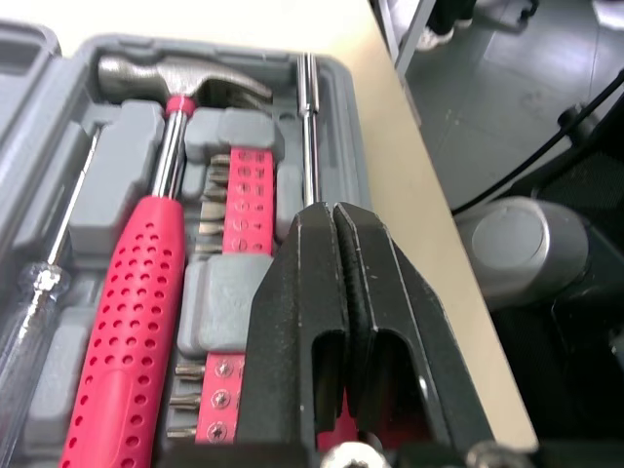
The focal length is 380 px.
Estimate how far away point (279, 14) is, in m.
0.267
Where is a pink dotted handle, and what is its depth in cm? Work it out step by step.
Position in the image: (126, 331)
Endpoints: (93, 328), (171, 344)
Span in the image = √((171 - 93)² + (344 - 328)²) = 80 px
Actual span ≈ 2.1 cm
Distance from the camera = focal length × actual span / span in the image = 380 × 2.1 / 80 = 10.0 cm
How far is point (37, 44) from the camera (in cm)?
16.2
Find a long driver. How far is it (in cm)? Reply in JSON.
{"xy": [308, 126], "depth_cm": 15.6}
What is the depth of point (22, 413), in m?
0.094
